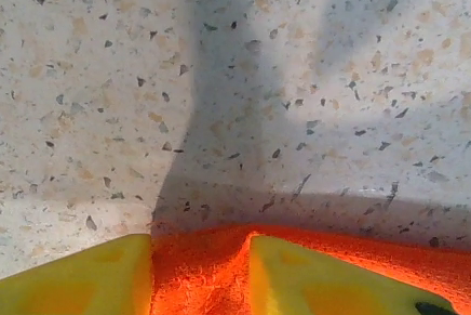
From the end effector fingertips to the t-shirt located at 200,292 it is 18 millimetres.
